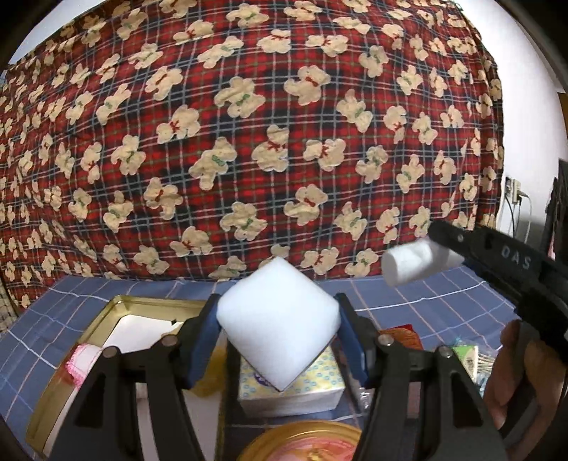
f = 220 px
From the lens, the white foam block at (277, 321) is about 9.7 centimetres away.
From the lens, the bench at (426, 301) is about 33.6 centimetres away.
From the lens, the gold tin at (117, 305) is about 25.7 centimetres away.
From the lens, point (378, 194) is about 38.6 centimetres away.
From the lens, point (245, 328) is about 9.5 centimetres away.
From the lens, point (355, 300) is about 36.2 centimetres away.
